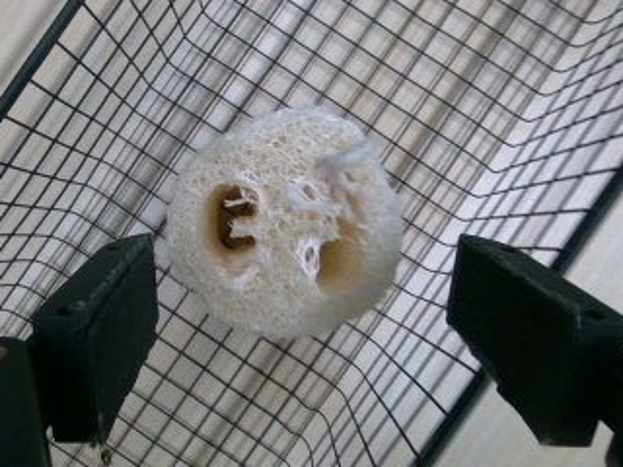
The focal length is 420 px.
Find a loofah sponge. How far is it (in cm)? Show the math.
Location: (285, 220)
Edge pixels: (178, 277), (386, 181)
Apparent size = √((386 - 178)² + (277 - 181)²) = 229 px
Real size ≈ 5.8 cm
Depth = focal length × real size / apparent size = 420 × 5.8 / 229 = 10.6 cm
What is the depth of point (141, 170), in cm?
18.7
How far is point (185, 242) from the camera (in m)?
0.109
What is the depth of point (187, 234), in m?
0.108
